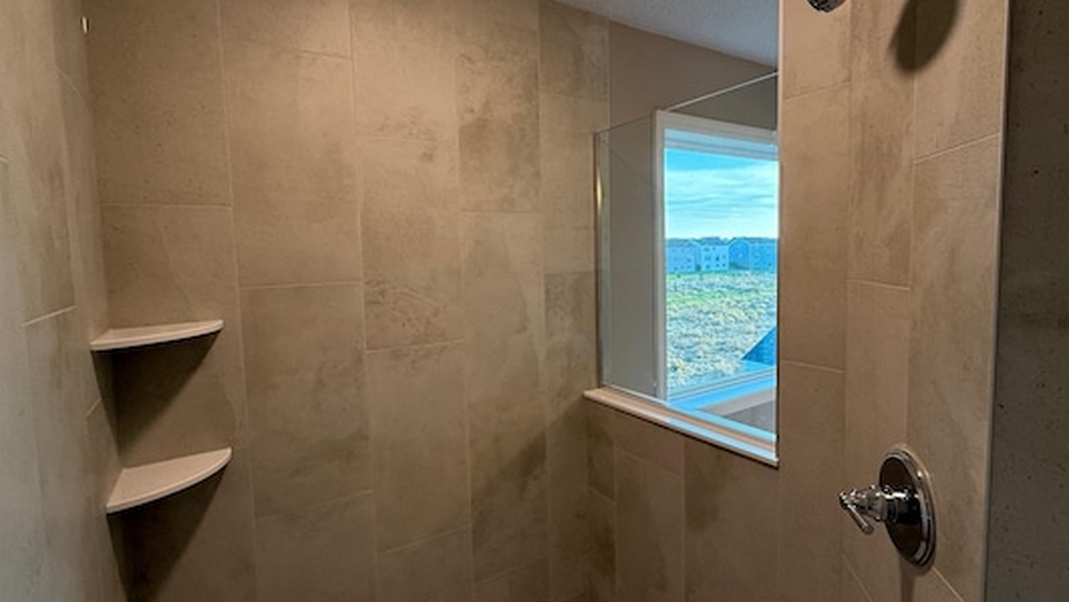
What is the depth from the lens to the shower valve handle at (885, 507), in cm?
79.9
